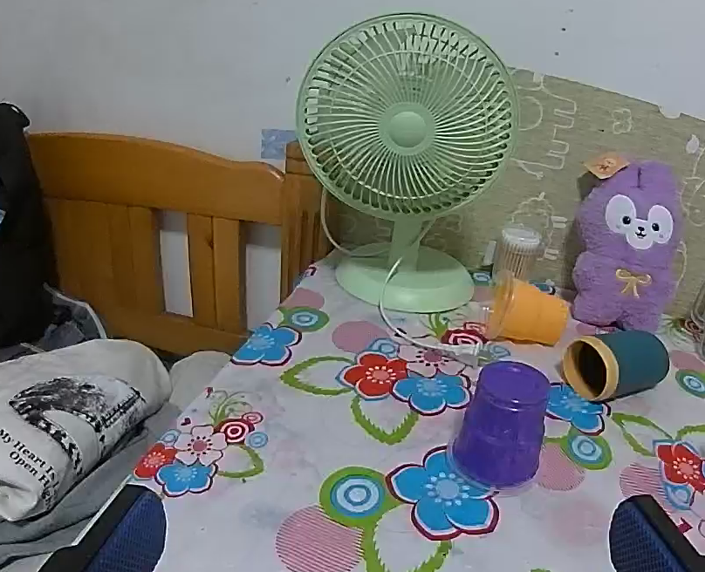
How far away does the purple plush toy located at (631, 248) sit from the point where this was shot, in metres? Its depth is about 0.577 metres.
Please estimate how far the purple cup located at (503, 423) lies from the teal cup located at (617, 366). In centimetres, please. Close to 17.7 centimetres.
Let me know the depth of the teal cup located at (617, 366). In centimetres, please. The camera is 44.7 centimetres from the teal cup located at (617, 366).
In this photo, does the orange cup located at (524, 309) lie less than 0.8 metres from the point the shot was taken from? Yes
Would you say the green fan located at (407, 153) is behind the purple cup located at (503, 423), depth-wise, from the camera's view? Yes
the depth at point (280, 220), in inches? It's 29.6 inches away.
